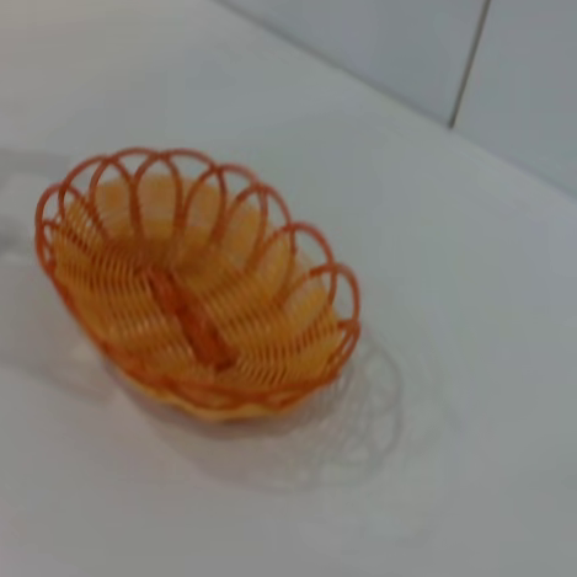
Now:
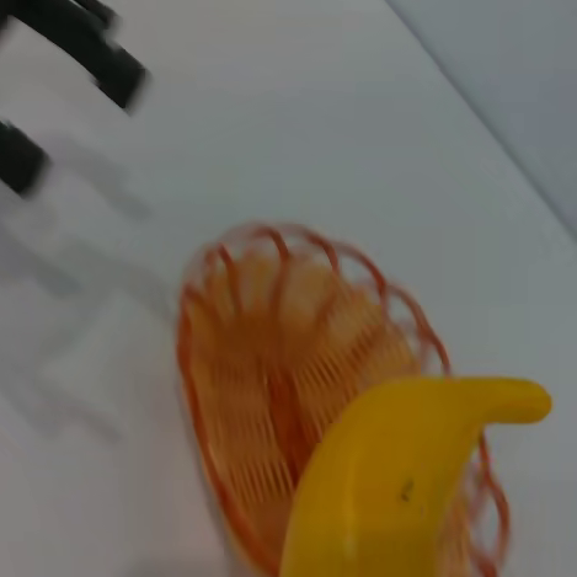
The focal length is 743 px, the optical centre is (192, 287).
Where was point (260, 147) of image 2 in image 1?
[99, 120]
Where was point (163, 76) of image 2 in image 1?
out of view
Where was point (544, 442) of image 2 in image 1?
[409, 252]
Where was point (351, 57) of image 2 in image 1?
[163, 33]
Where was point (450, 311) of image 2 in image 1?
[301, 185]
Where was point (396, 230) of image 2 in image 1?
[238, 143]
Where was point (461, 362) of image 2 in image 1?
[321, 218]
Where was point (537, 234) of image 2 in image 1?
[362, 107]
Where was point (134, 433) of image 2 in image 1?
[41, 359]
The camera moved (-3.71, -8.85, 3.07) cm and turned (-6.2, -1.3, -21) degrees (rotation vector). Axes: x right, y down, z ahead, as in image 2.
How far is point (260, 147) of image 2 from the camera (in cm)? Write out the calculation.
Same point in image 1: (99, 120)
Lens distortion: small
With the camera's turn undone = (99, 120) rotated by (6.2, 1.3, 21) degrees = (196, 15)
Disparity in y = 15 - 147 = -132 px
Pixels from centre = 15 - 287 = -272 px
Depth = (focal length * move down - pixels from centre * move ahead) / disparity = (743 * (-8.85) - (-272) * 3.07) / (-132) = (-6575.55 - (-835.04)) / (-132) = -5740.51 / (-132) = 43.5 cm
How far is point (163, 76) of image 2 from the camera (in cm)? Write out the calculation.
Same point in image 1: out of view, so can't triangulate
Depth ≈ 45.9 cm
